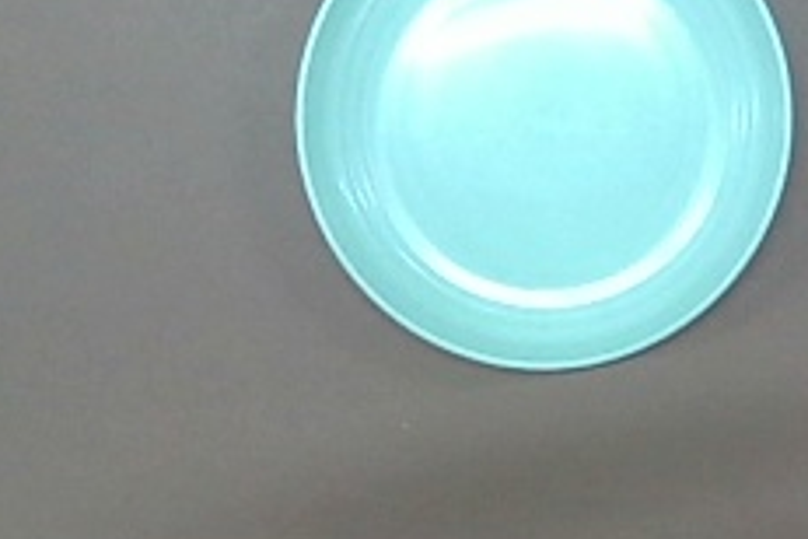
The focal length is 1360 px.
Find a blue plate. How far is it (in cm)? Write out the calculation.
Pixel: (547, 89)
Opposite edges: (299, 119), (788, 119)
Apparent span = 788 - 299 = 489 px
Actual span ~ 19.6 cm
Depth = focal length * actual span / apparent span = 1360 * 19.6 / 489 = 54.5 cm
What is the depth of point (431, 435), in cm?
58.7
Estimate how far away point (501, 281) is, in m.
0.57
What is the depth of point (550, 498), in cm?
59.1
